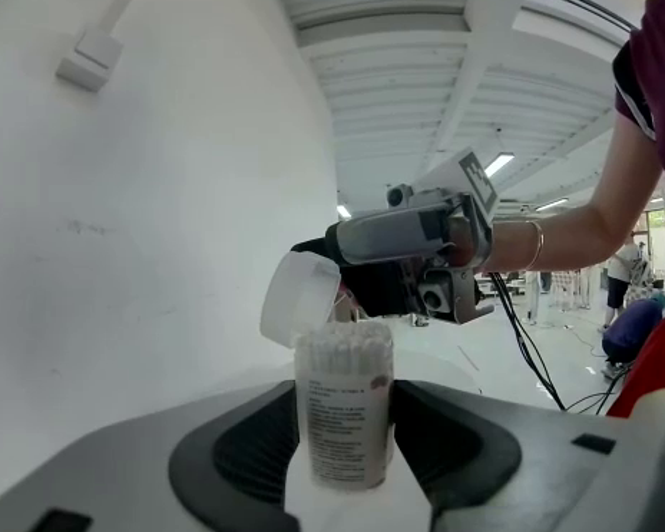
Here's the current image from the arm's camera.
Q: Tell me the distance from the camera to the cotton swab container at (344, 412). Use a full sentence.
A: The depth of the cotton swab container at (344, 412) is 7.5 cm.
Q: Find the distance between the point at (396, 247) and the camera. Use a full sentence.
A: The point at (396, 247) has a depth from the camera of 11.9 cm.
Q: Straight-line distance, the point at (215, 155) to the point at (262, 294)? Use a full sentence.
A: distance from the point at (215, 155) to the point at (262, 294) is roughly 43.9 cm
